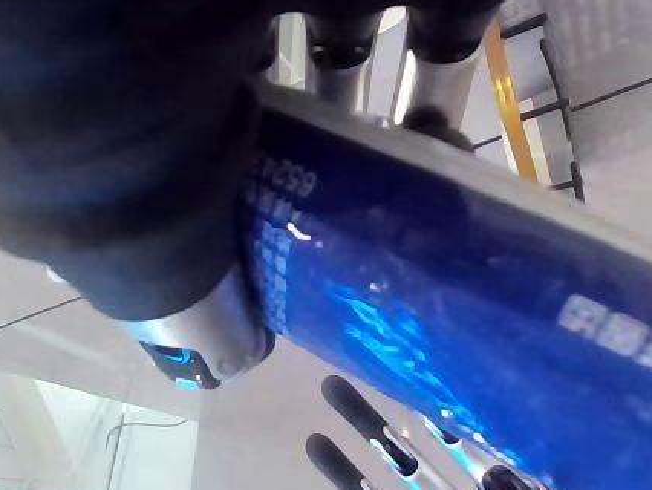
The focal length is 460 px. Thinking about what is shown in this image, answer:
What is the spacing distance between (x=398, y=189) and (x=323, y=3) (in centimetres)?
3.2

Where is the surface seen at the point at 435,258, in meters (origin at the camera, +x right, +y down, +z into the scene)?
(0.017, 0.002, 0.079)

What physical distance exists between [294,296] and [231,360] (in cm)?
2.3

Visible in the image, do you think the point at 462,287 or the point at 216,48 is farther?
the point at 462,287

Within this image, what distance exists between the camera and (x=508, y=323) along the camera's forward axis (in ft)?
0.251

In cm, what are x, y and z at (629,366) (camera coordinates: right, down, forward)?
(4.2, 1.7, 7.3)

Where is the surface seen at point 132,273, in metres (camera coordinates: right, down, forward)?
(-0.031, 0.004, 0.071)

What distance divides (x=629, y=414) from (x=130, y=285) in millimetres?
77

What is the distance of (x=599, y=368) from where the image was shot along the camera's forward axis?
7.4 cm

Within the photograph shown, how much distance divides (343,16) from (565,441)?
78mm

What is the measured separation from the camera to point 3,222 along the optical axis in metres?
0.061

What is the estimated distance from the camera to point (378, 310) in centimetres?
8.3

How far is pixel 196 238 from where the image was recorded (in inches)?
2.84

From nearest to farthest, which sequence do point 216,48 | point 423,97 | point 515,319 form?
point 216,48, point 515,319, point 423,97

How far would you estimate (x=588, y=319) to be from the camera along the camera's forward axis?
75 millimetres

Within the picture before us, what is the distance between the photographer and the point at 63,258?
0.067 metres

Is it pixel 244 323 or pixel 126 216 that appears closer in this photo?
pixel 126 216

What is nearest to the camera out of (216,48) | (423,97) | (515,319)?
(216,48)

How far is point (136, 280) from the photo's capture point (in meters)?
0.072

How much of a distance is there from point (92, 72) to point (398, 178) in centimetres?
5.3

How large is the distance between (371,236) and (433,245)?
1.0cm

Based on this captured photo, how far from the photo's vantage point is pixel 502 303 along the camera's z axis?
3.02 inches

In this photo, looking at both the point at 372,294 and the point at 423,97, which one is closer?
the point at 372,294
